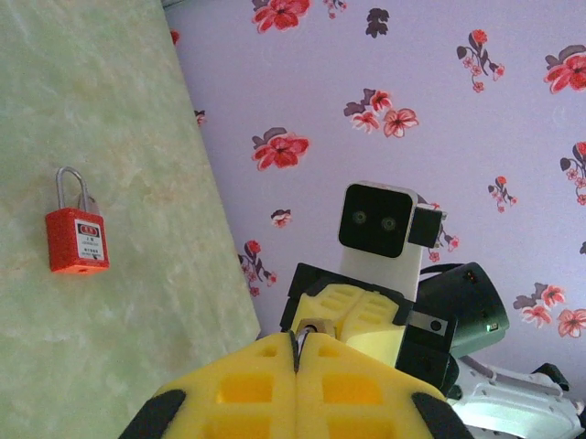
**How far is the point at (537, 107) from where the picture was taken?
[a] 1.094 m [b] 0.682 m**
b

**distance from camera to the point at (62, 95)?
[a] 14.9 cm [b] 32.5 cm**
b

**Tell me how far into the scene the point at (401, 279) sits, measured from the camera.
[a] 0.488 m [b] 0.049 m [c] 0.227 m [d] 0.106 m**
c

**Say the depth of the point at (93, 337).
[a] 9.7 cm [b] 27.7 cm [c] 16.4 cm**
b

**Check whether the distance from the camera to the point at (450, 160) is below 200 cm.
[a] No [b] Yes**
b

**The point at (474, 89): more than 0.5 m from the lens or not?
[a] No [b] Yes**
b

